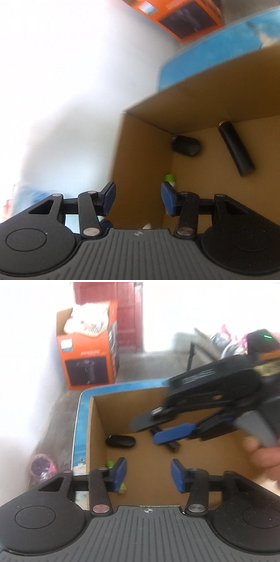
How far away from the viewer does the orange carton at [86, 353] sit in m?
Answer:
1.125m
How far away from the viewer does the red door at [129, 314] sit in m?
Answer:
1.579m
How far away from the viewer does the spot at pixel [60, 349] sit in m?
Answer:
1.086m
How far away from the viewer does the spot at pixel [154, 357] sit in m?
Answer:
1.823m
